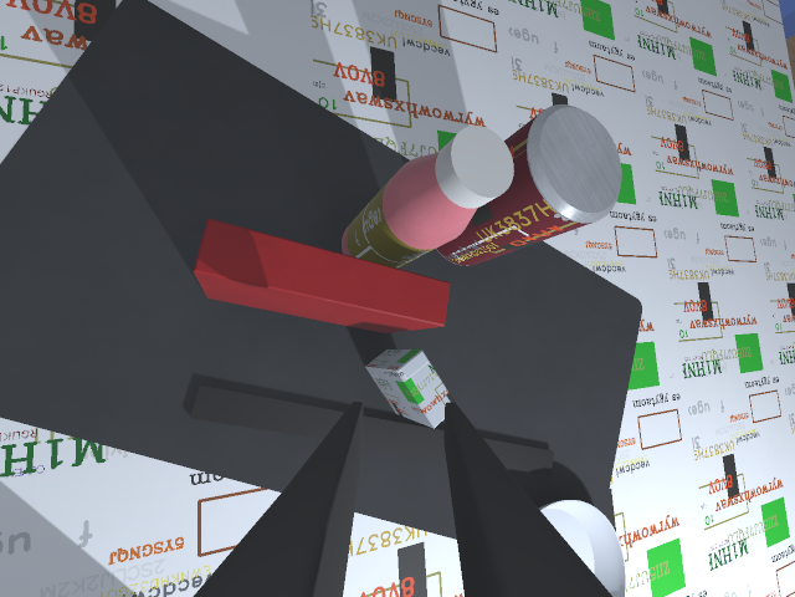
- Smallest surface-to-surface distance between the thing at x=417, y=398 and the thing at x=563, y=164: 3.3 inches
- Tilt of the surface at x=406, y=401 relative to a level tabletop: 90 degrees
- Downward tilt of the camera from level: 66 degrees
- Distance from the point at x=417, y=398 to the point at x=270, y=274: 4.3 inches
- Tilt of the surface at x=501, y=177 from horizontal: 0 degrees
